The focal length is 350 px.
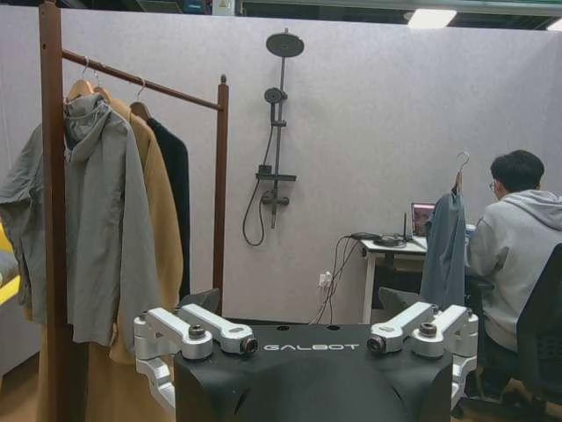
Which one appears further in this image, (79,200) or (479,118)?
(479,118)

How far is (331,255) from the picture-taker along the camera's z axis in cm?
246.8

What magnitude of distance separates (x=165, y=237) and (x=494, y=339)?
4.486ft

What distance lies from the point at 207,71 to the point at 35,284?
1825 mm

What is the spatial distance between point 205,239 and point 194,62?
1.236 metres

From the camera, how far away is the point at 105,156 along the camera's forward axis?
35.49 inches

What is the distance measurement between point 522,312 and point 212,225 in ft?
6.061

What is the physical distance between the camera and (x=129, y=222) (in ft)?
2.860

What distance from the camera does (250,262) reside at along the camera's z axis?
8.188ft

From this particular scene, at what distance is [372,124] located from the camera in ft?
7.775

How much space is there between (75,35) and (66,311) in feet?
7.362

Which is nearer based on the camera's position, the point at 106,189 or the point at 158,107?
the point at 106,189

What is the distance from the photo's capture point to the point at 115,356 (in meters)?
0.886

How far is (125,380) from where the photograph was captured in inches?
39.44

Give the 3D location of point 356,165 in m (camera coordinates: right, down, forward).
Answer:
(0.519, -0.350, 2.401)

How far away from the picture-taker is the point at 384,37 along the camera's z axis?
230.9cm

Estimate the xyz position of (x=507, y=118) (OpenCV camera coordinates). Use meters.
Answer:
(1.532, -0.667, 2.332)

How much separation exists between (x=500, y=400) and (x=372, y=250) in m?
0.995

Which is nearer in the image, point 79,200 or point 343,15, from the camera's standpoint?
point 79,200

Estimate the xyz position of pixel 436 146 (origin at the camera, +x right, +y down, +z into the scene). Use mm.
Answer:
(1064, -480, 2367)

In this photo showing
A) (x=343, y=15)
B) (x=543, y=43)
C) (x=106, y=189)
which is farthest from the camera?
(x=343, y=15)

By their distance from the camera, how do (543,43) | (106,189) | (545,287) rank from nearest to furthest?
(106,189) → (545,287) → (543,43)

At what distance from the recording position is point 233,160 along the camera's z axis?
2.430m
